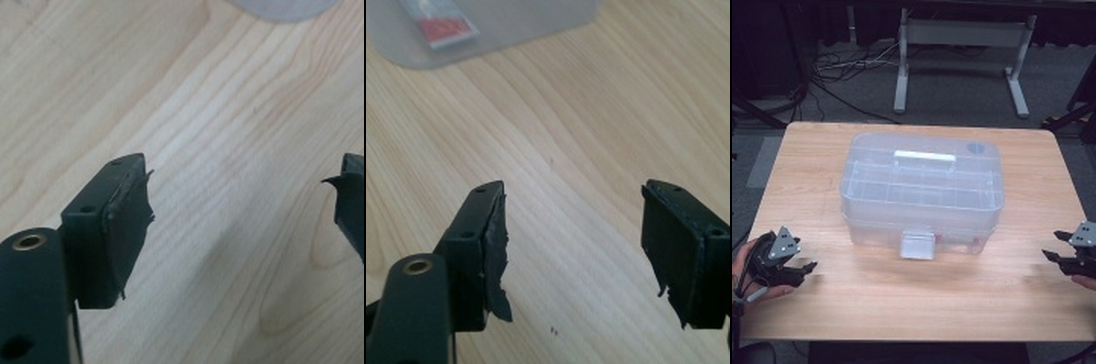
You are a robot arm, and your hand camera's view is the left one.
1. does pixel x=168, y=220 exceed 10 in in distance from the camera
no
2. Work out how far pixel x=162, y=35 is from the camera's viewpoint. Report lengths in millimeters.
Depth: 178 mm.
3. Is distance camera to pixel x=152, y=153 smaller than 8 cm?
no
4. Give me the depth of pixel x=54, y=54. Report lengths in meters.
It's 0.198 m away.
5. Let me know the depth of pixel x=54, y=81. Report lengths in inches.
Estimated at 7.5 in.
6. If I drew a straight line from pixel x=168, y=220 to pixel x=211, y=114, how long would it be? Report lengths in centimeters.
Roughly 5.2 cm in a straight line.
